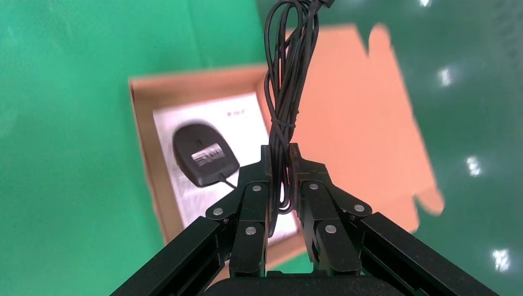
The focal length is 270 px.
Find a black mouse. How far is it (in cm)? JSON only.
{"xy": [208, 163], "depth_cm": 32.3}
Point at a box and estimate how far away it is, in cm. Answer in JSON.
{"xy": [356, 134], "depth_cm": 39.7}
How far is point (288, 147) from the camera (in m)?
0.149
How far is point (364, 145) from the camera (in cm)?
40.0
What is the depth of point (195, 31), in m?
0.391
